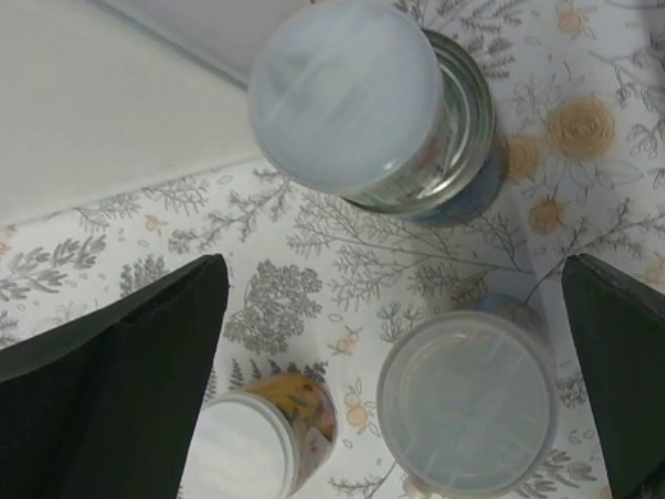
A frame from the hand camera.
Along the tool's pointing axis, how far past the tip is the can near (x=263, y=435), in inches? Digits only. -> 0.7
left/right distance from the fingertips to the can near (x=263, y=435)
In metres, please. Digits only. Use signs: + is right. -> -0.068
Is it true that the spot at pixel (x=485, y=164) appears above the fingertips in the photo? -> yes
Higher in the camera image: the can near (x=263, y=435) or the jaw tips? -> the jaw tips
